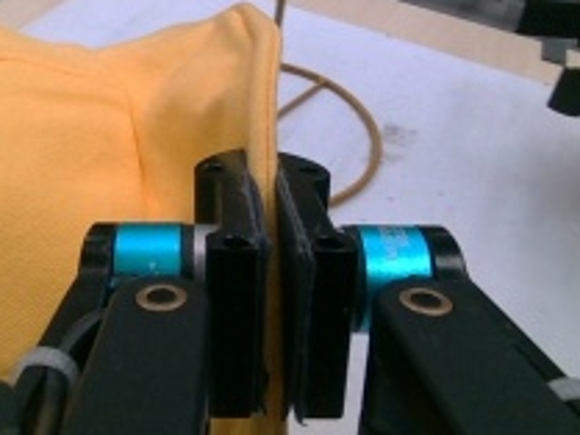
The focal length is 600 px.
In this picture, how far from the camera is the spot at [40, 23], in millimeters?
448 millimeters.
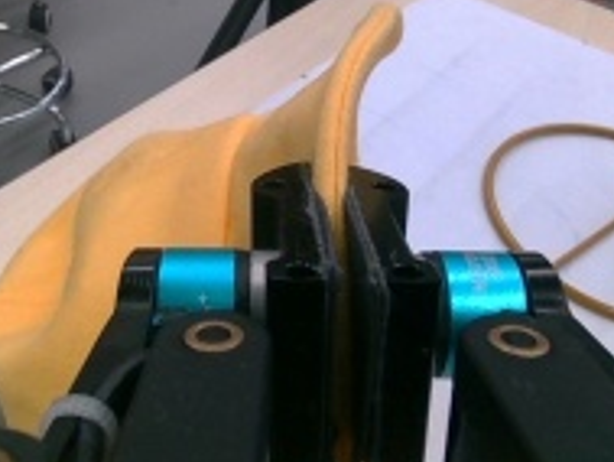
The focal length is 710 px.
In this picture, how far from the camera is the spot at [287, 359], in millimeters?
82 millimeters.
